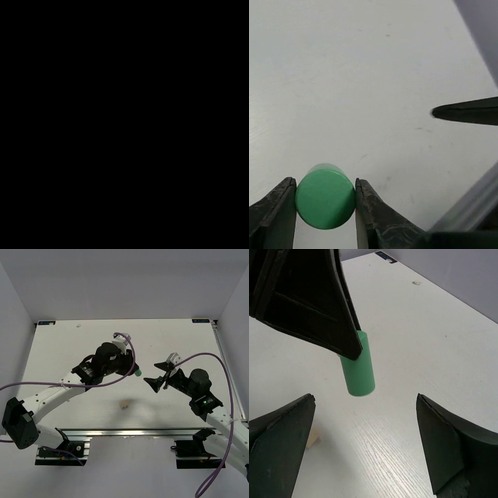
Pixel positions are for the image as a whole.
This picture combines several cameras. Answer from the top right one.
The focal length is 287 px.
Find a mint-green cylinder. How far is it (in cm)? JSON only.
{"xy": [324, 196], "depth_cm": 13.7}
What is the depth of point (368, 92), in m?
0.437
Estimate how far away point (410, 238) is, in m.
0.073
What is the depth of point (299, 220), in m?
0.364
